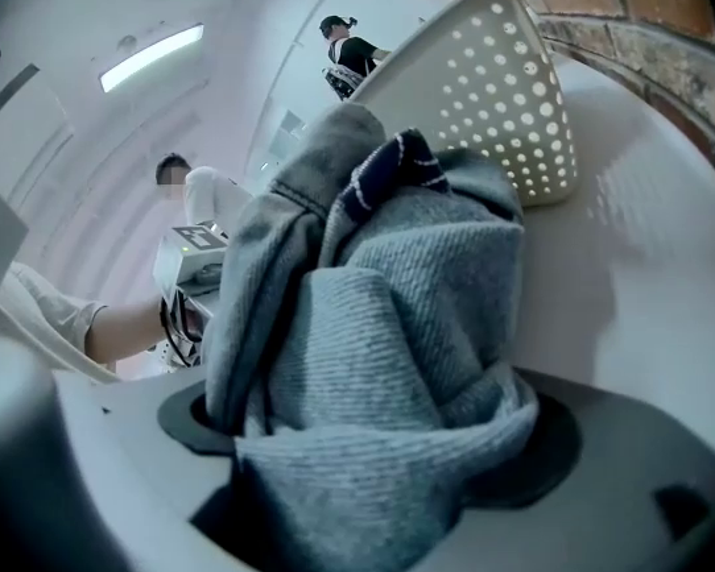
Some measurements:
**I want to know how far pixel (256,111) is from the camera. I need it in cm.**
Estimated at 235.0 centimeters.

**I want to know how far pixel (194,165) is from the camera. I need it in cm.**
Estimated at 304.2 centimeters.

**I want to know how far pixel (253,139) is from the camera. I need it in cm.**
Estimated at 291.9 centimeters.

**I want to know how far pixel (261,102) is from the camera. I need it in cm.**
Estimated at 218.1 centimeters.

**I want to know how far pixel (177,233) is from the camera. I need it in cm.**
Estimated at 18.2 centimeters.

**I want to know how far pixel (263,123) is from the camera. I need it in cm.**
Estimated at 257.8 centimeters.

